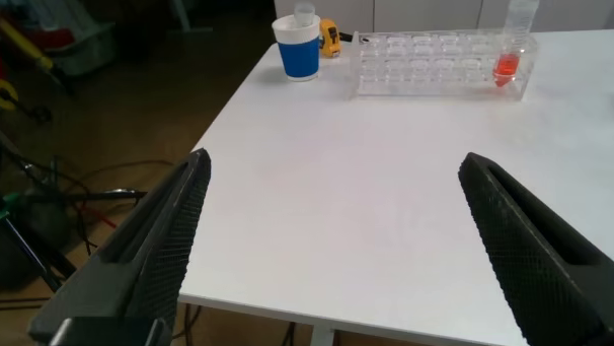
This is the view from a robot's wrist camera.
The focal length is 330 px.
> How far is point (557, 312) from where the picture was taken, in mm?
approx. 72 millimetres
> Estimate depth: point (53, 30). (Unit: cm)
approx. 275.0 centimetres
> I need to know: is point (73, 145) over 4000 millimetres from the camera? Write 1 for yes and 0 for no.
0
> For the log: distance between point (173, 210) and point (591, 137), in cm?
approx. 46.1 centimetres
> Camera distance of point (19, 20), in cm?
approx. 298.2 centimetres
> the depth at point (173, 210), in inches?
approx. 3.4 inches
